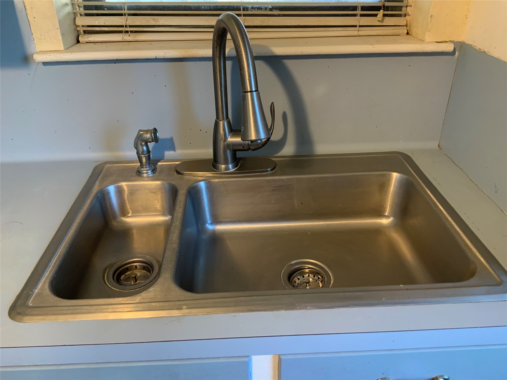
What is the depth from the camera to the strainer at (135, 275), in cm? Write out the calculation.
Edges: (104, 281), (159, 265)
Actual size across the view: about 12.4 cm
Size in the image = sqrt((159 - 104)^2 + (281 - 265)^2) = 57 px
Focal length: about 420 px
Distance from the camera = focal length * actual size / size in the image = 420 * 12.4 / 57 = 91.4 cm
